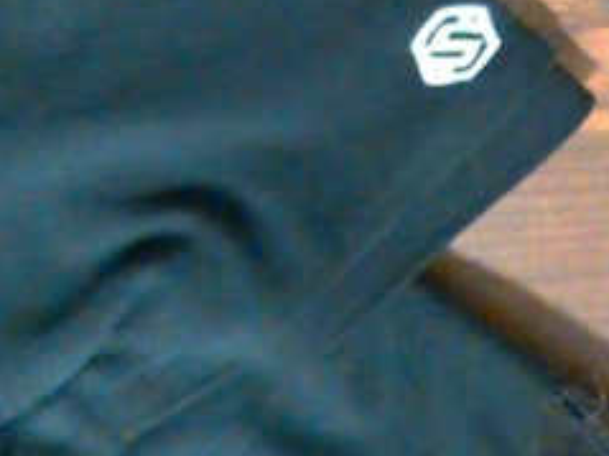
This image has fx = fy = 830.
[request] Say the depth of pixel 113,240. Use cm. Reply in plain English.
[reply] In camera coordinates, pixel 113,240 has a depth of 20.7 centimetres.
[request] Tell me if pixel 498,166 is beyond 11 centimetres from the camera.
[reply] yep
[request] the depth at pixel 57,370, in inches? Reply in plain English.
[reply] Along the camera's viewing axis, pixel 57,370 is 8.6 inches out.
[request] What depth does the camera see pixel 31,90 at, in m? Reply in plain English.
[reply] The camera sees pixel 31,90 at a depth of 0.195 metres.
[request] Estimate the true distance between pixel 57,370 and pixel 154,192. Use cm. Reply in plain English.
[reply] In the real scene, pixel 57,370 and pixel 154,192 are separated by 5.6 centimetres, point to point.
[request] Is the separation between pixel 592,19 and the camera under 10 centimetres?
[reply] nope
